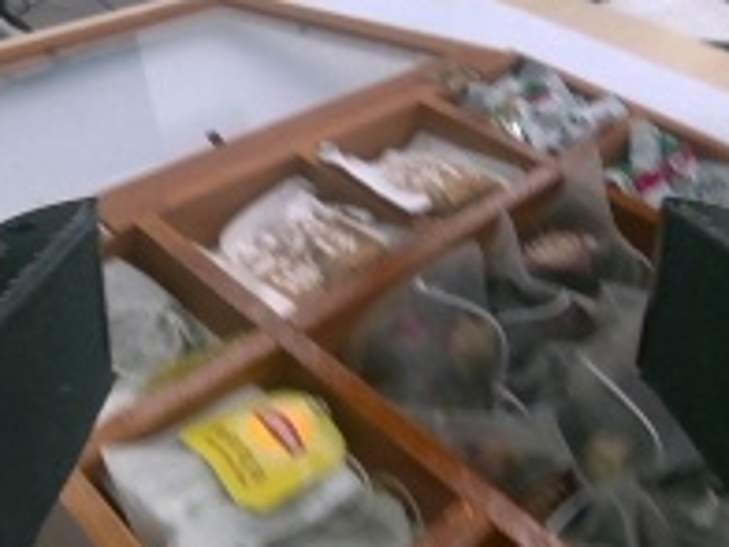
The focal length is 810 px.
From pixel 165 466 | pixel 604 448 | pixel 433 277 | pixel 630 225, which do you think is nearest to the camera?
pixel 165 466

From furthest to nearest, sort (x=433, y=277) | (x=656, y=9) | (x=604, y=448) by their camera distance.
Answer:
(x=656, y=9)
(x=433, y=277)
(x=604, y=448)

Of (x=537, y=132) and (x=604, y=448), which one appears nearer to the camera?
(x=604, y=448)

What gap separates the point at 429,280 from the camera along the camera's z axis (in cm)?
22.6

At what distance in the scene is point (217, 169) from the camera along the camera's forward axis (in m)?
0.254

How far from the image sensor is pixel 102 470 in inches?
6.57

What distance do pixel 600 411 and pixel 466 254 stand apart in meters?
0.059

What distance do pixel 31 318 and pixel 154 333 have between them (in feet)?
0.423

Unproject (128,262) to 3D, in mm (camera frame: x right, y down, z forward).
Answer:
(-68, -3, 228)

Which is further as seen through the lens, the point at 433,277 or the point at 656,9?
the point at 656,9

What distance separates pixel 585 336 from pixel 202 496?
0.113 m

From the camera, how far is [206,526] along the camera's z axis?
15.9cm

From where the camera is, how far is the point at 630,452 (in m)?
0.191

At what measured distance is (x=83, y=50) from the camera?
39.4cm

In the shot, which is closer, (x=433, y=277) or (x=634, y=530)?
(x=634, y=530)

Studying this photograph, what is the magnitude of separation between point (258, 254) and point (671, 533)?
13.0cm

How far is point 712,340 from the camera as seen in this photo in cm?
9.5

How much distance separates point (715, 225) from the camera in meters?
0.096

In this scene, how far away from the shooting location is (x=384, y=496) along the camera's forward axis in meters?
0.184

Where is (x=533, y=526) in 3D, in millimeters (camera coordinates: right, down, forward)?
(34, 51, 168)

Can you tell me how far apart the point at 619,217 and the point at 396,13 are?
0.283 meters

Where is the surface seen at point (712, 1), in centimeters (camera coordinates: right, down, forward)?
(94.5, -74.3, 224.3)

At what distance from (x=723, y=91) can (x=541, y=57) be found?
105 millimetres
